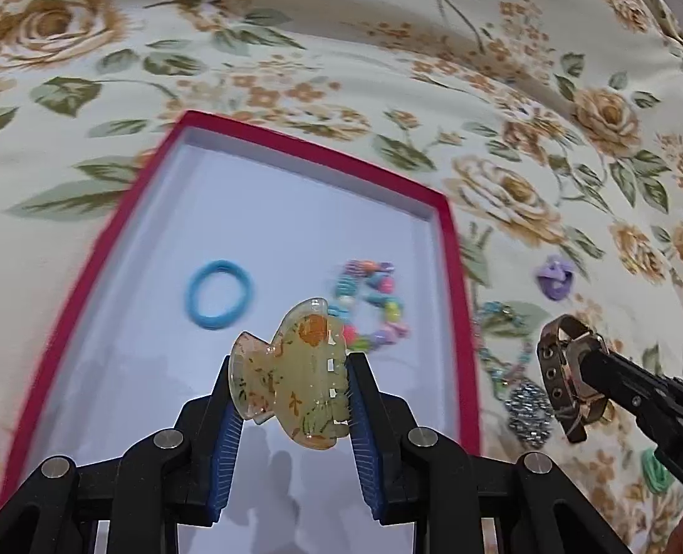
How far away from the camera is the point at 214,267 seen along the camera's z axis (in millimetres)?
212

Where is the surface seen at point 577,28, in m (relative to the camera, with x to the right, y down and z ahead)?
(0.416, -0.408, 0.460)

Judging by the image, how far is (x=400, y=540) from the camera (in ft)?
0.55

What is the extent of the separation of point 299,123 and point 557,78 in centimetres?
47.5

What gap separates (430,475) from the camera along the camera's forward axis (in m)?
0.07

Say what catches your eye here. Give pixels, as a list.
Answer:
- multicoloured beaded bracelet [371,300]
- light blue elastic hair tie [220,293]

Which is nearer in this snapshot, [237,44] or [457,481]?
[457,481]

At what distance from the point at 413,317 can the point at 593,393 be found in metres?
0.13

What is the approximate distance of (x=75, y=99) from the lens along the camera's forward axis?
0.27m

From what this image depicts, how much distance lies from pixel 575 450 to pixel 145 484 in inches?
11.15

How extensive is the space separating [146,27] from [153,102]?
0.14 meters

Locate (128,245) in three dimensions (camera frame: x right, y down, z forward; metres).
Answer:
(-0.122, -0.018, 0.198)

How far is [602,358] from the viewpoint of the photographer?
0.515 ft

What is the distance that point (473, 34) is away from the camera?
0.45 m

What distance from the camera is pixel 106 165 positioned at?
0.23 metres

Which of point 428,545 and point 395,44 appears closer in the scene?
point 428,545

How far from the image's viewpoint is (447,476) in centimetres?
6.9

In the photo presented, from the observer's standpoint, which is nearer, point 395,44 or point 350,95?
point 350,95
